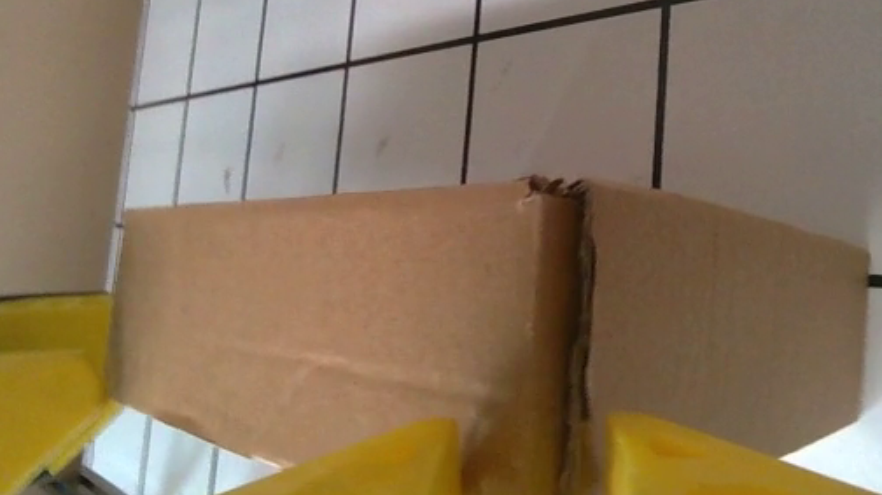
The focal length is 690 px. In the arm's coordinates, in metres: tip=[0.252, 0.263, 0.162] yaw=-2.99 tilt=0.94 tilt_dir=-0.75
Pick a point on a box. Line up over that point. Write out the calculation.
Box: at (340, 313)
Where the gripper would land: (529, 452)
Error right in the picture ≈ -0.038 m
Error up in the picture ≈ 0.020 m
Picture right, in the arm's axes = (cos(yaw), sin(yaw)) = (cos(-2.99), sin(-2.99)) = (-0.989, -0.151)
Picture up, in the arm's axes = (-sin(yaw), cos(yaw)) = (0.151, -0.989)
Move = error right × picture right + error up × picture up = -0.038 × (-0.989, -0.151) + 0.020 × (0.151, -0.989) = (0.041, -0.014) m
Target = tip + move = (0.252, 0.263) + (0.041, -0.014) = (0.293, 0.249) m
Length of the move = √(0.041² + (-0.014)²) = 0.043 m
Lined up before moving (within 0.02 m)? 0.043 ≥ 0.02, so no
